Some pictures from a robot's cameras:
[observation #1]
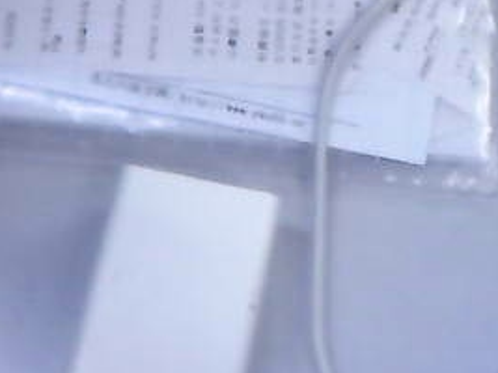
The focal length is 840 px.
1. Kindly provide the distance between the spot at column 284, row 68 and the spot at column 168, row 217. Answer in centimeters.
6.6 cm
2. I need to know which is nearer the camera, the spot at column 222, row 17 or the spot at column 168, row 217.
the spot at column 168, row 217
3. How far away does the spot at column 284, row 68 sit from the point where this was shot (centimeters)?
26.3 cm
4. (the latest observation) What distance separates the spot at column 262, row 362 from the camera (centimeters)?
24.5 cm
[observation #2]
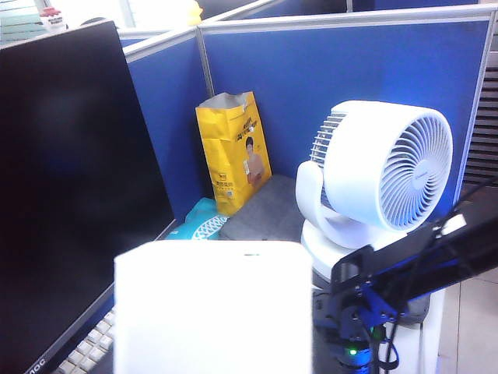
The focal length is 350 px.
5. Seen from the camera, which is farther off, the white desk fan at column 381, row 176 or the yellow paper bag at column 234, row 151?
the yellow paper bag
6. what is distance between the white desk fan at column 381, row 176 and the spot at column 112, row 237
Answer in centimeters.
40.3 cm
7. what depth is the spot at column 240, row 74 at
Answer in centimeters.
86.5 cm
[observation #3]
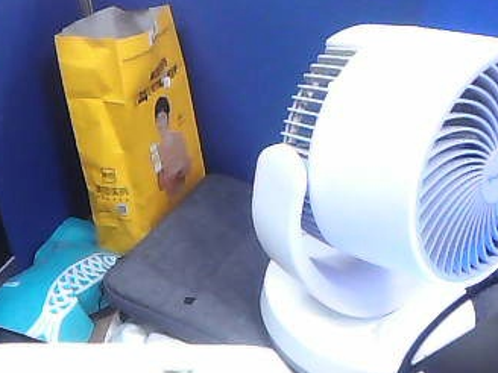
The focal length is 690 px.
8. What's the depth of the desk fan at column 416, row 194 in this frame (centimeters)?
49.3 cm
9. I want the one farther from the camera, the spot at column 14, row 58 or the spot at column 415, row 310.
the spot at column 14, row 58
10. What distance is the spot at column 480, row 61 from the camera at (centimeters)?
50.1 cm
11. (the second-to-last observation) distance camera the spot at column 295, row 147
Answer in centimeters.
88.7 cm
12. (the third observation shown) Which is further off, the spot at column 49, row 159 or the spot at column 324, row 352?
the spot at column 49, row 159
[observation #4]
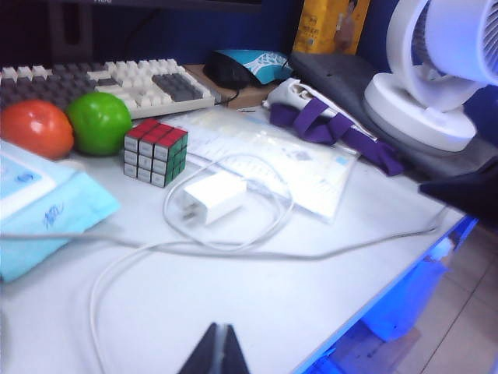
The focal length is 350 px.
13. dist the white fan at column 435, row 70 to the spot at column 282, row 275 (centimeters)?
47.9 cm
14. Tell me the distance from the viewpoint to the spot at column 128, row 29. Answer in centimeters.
63.3 cm
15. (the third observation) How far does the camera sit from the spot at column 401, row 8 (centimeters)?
75.6 cm
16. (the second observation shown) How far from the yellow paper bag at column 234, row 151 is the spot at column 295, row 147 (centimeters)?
17.2 cm
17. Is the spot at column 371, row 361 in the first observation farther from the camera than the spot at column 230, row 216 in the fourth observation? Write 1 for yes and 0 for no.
0
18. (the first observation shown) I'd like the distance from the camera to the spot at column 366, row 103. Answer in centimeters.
26.0 cm
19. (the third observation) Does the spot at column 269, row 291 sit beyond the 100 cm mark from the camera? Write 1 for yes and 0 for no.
0
